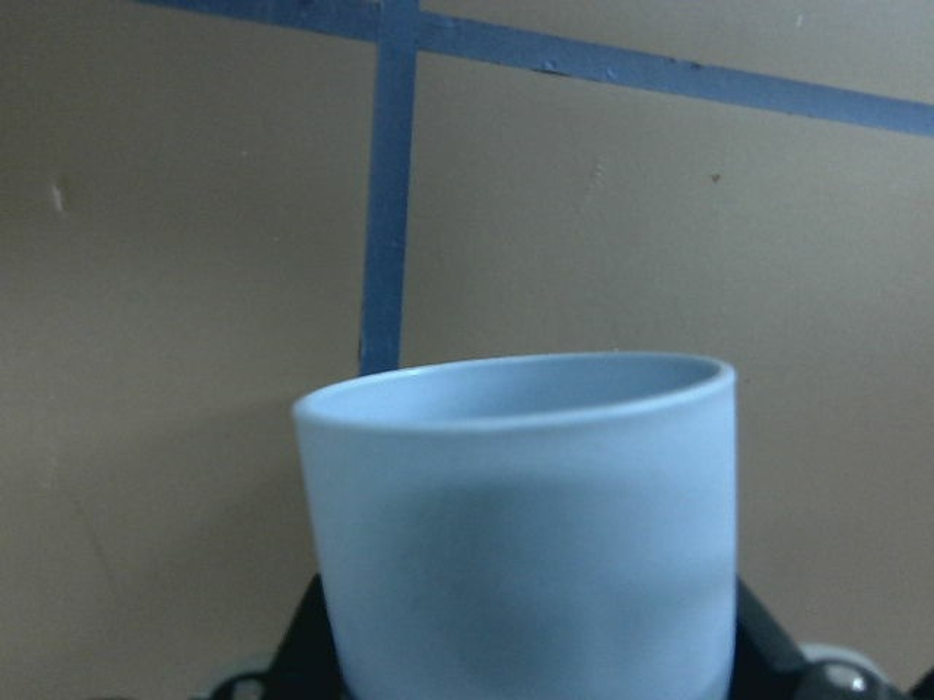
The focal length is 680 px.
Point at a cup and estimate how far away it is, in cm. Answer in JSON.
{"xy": [523, 516], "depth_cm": 10.7}
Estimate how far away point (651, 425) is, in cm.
12.0
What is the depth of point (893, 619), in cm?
21.5
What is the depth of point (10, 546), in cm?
14.7
